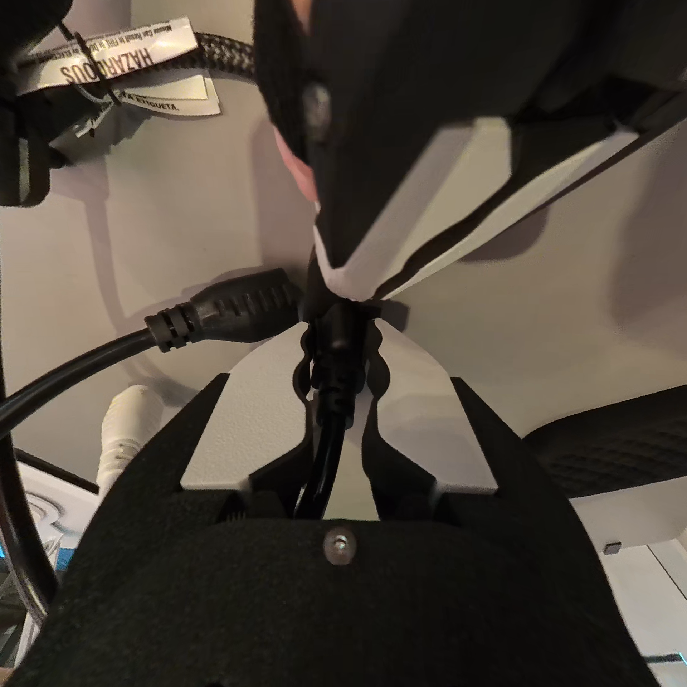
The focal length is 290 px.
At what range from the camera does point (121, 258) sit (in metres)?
0.145

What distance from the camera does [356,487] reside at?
11.98 inches

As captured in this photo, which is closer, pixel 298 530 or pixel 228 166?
pixel 298 530

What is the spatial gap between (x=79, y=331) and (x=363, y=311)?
16.9 cm

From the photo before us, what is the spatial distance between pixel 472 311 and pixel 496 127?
14.3 centimetres

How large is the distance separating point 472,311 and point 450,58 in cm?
16.0

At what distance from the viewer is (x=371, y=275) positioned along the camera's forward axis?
0.085 meters

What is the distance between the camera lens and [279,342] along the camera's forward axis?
0.358 ft

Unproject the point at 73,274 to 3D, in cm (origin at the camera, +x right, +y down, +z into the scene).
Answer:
(-13.9, -3.6, 14.9)

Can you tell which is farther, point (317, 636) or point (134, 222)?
point (134, 222)

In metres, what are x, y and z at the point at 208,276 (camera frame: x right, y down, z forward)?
(-0.072, -0.035, 0.153)

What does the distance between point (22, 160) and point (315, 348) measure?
0.108 m

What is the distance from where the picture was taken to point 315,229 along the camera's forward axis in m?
0.073

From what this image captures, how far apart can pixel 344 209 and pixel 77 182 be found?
14.6cm

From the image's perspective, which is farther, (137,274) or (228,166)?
(137,274)

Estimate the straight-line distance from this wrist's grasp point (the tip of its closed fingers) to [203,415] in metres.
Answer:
0.081

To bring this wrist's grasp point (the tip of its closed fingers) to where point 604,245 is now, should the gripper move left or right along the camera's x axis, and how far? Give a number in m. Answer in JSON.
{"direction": "right", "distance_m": 0.136}

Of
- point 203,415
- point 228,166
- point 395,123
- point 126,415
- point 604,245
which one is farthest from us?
point 126,415

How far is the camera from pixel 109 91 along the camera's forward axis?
9.2 cm

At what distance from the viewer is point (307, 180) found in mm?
80

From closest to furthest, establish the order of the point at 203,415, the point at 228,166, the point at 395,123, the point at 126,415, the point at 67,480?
the point at 395,123 < the point at 203,415 < the point at 228,166 < the point at 126,415 < the point at 67,480

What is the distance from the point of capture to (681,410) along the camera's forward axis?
0.213m

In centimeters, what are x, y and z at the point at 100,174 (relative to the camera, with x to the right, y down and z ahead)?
(-10.3, -7.2, 12.3)

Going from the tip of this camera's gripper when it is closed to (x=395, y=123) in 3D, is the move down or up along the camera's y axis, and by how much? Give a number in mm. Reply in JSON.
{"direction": "up", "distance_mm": 16}

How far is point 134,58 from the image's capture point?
90 mm

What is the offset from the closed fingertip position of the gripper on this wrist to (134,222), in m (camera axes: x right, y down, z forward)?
(-0.097, -0.048, -0.009)

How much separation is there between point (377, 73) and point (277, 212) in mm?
119
